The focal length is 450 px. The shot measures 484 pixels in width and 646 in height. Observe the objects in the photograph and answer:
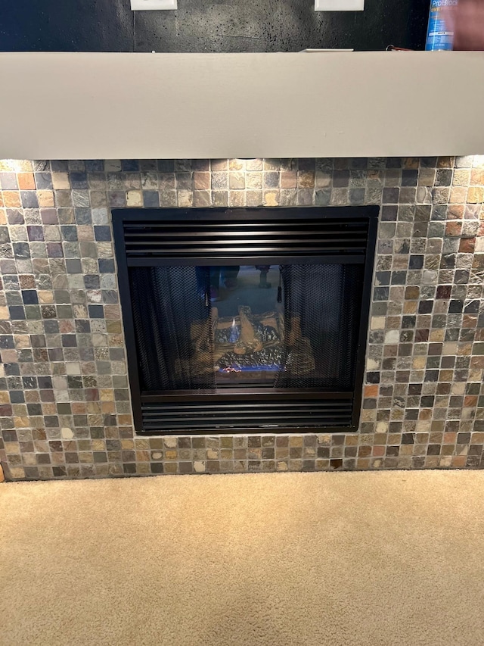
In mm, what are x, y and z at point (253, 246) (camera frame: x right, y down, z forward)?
(38, -247, 1459)

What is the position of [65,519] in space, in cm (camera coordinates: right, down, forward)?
(-59, 66, 151)

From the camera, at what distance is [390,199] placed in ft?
4.62

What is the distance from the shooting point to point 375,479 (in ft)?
5.50

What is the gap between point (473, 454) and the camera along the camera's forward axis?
1.71m

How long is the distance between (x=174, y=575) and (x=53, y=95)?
1.29 metres

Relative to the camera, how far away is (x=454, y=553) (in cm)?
138

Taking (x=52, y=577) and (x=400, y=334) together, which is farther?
(x=400, y=334)

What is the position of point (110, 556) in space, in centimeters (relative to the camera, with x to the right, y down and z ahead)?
(-40, 71, 138)

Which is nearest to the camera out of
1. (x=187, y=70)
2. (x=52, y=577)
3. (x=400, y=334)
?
(x=187, y=70)

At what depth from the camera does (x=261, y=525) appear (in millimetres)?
1472

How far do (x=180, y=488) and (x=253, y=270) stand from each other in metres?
0.83

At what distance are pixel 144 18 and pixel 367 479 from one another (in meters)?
1.69

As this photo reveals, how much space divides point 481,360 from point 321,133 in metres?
1.04

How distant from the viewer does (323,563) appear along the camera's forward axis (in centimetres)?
134

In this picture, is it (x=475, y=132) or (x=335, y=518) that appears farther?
(x=335, y=518)

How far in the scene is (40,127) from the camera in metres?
1.01

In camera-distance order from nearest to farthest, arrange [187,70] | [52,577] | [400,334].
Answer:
[187,70] < [52,577] < [400,334]

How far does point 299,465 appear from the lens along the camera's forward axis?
1712mm

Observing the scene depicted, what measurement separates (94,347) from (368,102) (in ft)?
3.64

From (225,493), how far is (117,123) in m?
1.24

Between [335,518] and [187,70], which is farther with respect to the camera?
[335,518]

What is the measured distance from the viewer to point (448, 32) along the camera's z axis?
1.19 metres
